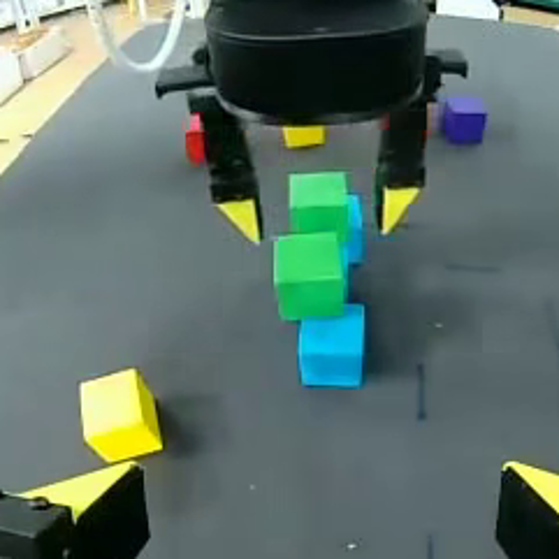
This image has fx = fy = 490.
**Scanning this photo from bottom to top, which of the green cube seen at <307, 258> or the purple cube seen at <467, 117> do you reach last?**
the purple cube

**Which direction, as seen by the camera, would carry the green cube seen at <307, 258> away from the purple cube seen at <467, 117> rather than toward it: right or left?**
left

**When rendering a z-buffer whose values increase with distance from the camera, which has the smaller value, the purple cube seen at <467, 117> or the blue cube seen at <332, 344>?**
the blue cube

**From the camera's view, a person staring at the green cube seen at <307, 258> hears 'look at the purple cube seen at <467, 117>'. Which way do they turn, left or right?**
right

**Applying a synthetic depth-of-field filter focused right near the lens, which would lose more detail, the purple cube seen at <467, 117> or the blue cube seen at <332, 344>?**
the purple cube

